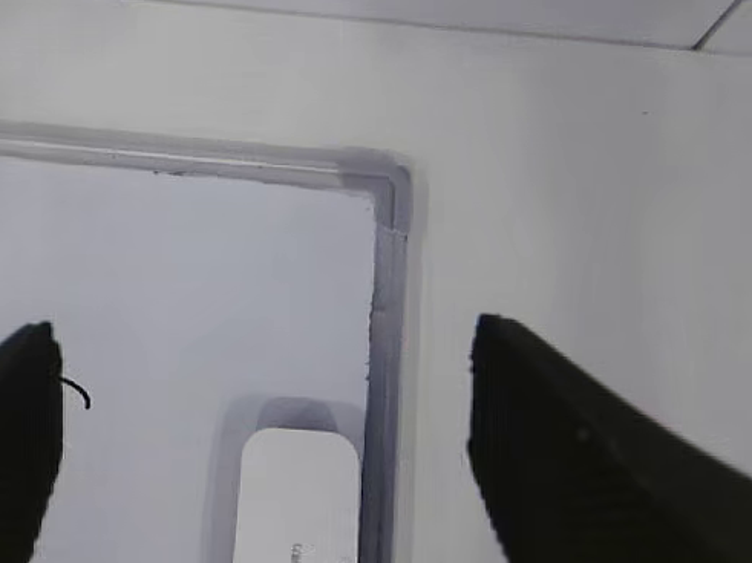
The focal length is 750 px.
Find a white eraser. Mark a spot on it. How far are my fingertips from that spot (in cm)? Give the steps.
Where the fingertips would meet: at (262, 368), depth ~ 12.1 cm
White eraser: at (294, 556), depth ~ 39.3 cm
Forward = object depth - fingertip depth = 39.3 - 12.1 = 27.2 cm
Right of the fingertips ~ 1.4 cm
Down from the fingertips ~ 15.5 cm
Straight-line distance = sqrt(forward**2 + right**2 + down**2) = sqrt(27.2**2 + 1.4**2 + 15.5**2) = 31.3 cm
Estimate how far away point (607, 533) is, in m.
0.078
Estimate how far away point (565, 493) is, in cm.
8.8
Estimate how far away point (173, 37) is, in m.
0.518
